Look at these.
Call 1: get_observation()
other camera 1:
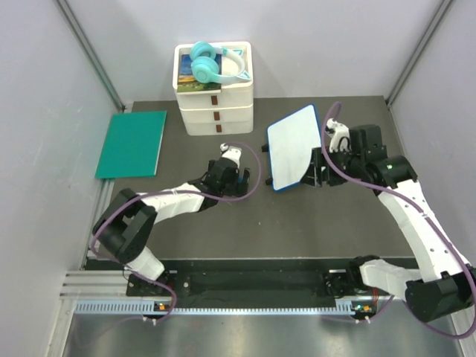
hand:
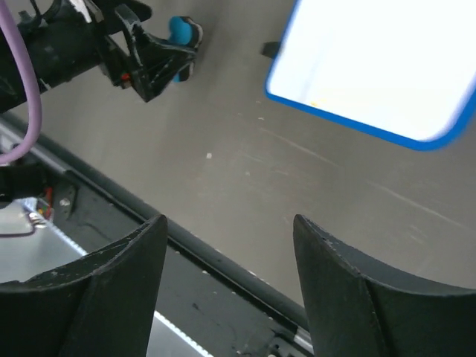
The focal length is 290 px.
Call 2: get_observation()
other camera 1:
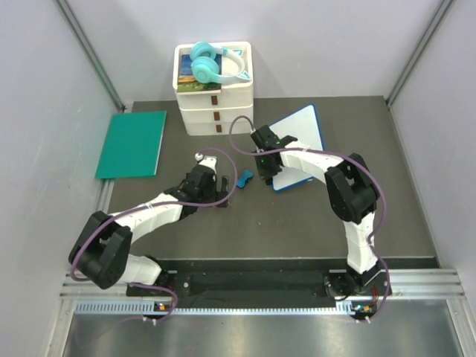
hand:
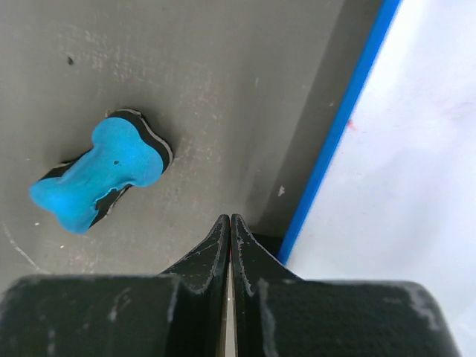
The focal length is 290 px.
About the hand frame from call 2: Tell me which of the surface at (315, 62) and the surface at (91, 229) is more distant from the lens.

the surface at (91, 229)

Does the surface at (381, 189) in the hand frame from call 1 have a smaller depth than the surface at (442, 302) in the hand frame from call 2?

no

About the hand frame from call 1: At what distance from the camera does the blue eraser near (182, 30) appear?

12.6 in

